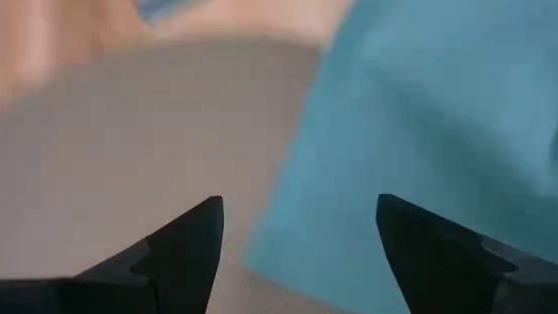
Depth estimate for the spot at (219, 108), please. 155 mm
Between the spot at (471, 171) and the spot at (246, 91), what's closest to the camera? The spot at (471, 171)
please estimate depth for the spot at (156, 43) 176 mm
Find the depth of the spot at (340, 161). 139 mm
